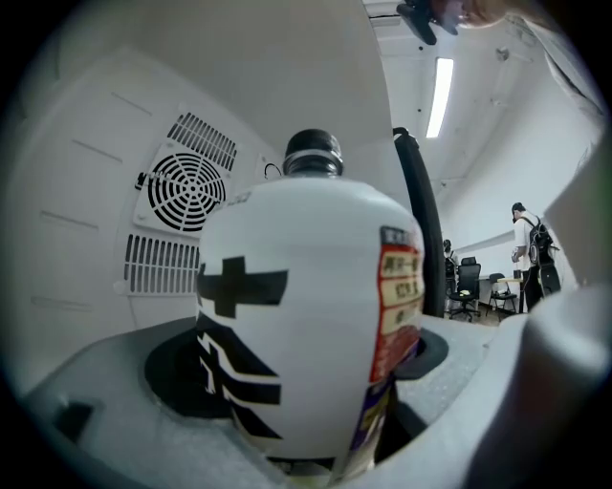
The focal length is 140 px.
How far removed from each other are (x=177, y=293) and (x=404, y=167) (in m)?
0.35

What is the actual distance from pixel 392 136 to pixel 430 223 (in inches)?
6.07

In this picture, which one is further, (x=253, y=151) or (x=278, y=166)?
(x=278, y=166)

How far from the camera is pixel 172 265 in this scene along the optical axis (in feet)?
0.35

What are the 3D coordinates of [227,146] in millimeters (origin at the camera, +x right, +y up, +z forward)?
(-104, 126, 156)

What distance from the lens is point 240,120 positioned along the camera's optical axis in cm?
16.3

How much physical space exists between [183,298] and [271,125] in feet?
0.83

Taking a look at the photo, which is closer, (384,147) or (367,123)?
(367,123)

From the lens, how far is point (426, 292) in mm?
161

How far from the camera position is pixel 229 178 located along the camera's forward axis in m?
0.16

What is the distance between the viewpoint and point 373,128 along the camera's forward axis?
177 mm

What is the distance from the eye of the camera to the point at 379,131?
0.18m

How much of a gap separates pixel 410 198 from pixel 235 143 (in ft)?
0.89

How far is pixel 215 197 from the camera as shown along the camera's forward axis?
0.14 meters

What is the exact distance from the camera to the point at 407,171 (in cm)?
19.7

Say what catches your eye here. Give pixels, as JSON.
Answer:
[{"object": "bottle", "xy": [307, 325]}]

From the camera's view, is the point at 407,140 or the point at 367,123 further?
the point at 407,140

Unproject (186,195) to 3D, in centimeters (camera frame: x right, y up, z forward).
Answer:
(-11.6, 4.6, 11.4)
